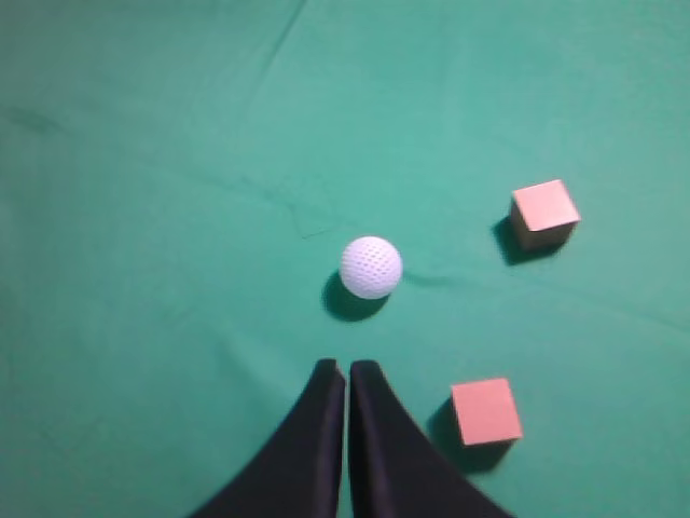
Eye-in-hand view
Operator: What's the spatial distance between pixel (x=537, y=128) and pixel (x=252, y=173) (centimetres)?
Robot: 22.4 cm
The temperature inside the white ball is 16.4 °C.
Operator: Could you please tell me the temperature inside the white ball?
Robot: The temperature inside the white ball is 16.4 °C.
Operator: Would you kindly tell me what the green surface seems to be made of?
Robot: It seems to be made of fabric.
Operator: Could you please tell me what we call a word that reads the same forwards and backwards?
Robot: A palindrome
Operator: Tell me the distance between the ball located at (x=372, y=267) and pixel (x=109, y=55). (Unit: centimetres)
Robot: 36.0 cm
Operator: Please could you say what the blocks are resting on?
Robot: The blocks are resting on the green surface.
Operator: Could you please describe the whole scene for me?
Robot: The camera looks down at a green, slightly creased surface. A white dimpled ball and two pinkish-red blocks rest on it, and the dark gripper reaches in from the bottom edge.
